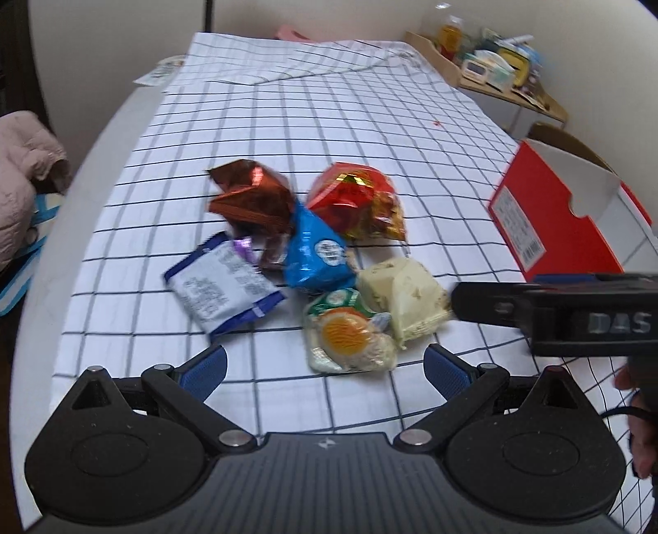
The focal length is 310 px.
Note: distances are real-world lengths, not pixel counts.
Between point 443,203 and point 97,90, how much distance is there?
1092 millimetres

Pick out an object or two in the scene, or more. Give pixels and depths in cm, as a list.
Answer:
- checked cloth (329,115): 45.1 cm

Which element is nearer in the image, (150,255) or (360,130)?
(150,255)

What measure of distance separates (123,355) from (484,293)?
23.9 centimetres

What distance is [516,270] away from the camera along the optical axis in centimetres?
29.9

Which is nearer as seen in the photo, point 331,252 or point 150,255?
point 331,252

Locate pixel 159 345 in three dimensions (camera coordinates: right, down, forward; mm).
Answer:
(-124, 54, 201)

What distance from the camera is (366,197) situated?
0.236 m

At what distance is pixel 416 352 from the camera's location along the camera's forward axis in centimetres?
22.6

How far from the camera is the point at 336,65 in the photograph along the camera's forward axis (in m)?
0.632

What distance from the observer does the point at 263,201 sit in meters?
0.246

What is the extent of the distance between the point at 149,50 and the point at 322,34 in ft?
1.823

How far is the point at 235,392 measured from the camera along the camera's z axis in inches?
7.51

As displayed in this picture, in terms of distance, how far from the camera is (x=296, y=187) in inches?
12.87

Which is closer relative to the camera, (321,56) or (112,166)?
(112,166)

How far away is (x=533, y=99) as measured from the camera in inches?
32.06

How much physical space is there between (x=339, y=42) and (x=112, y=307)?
89.3cm

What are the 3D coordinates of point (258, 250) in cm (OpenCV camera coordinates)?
(-5.8, -2.0, 25.9)
